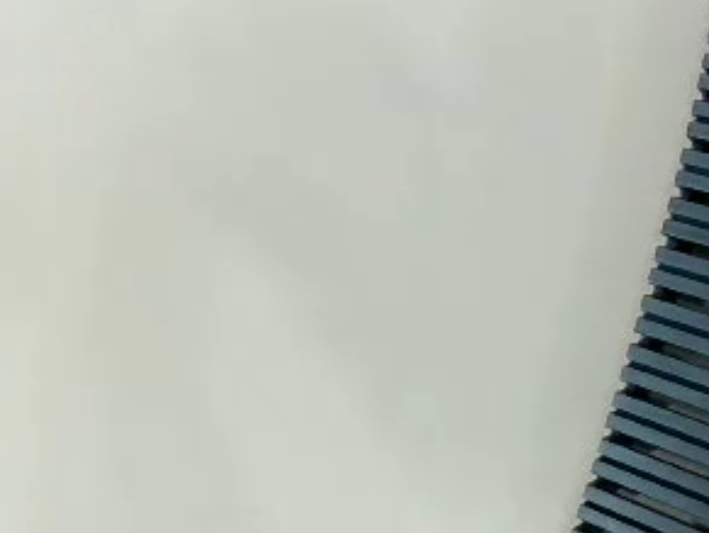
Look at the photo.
Operator: Distance of the spot at (707, 363) relative to the spot at (132, 200) in mm? Reply in plain English.
Robot: Roughly 302mm in a straight line.
Operator: Distance of the spot at (322, 130) relative to the spot at (478, 368) in mm? Reply in plain English.
Robot: Roughly 125mm in a straight line.
Operator: Distance of the spot at (108, 222) relative to the spot at (661, 478) in mm? Reply in plain English.
Robot: Roughly 317mm in a straight line.
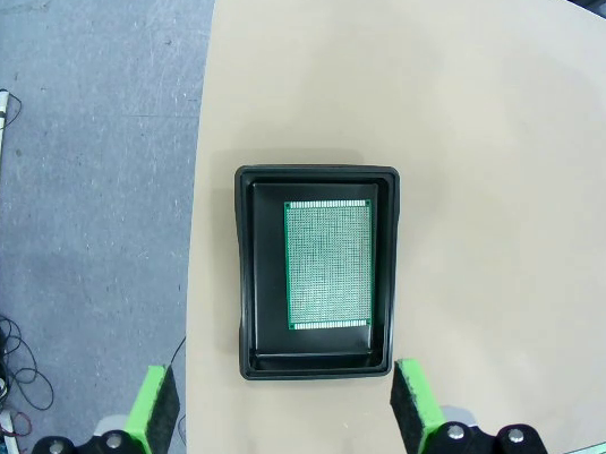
Operator: Distance of the spot at (17, 138) relative to the spot at (401, 51) in mm? Reply in plain English.
Robot: Roughly 1326mm in a straight line.
Operator: Distance of the spot at (549, 365) relative to the spot at (222, 195) in mm? Reply in plain English.
Robot: Roughly 421mm in a straight line.
Operator: Distance of the spot at (230, 360) relative to the spot at (134, 300) in mm? Reply in plain English.
Robot: Roughly 976mm in a straight line.
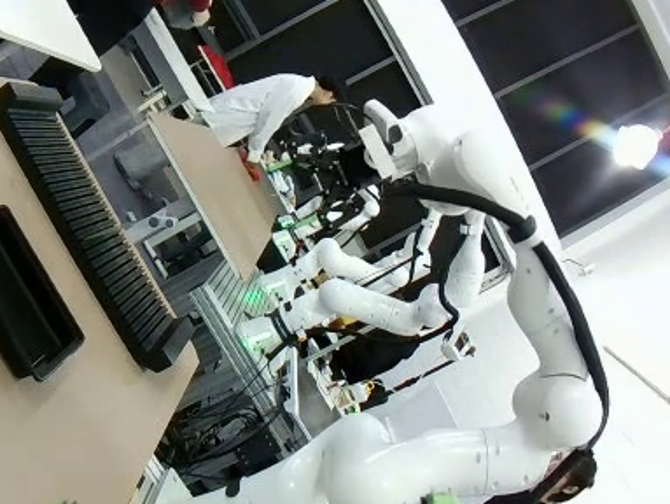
Operator: Distance of the spot at (450, 135) relative to the spot at (375, 23) in mm? Reply in plain English.
Robot: Roughly 4124mm in a straight line.
Operator: Distance of the spot at (460, 378) relative to the spot at (67, 30) in mm? Reply in plain English.
Robot: Roughly 3462mm in a straight line.
Operator: Distance of the spot at (326, 23) relative to the spot at (529, 137) in mm? Reply in plain English.
Robot: Roughly 1833mm in a straight line.
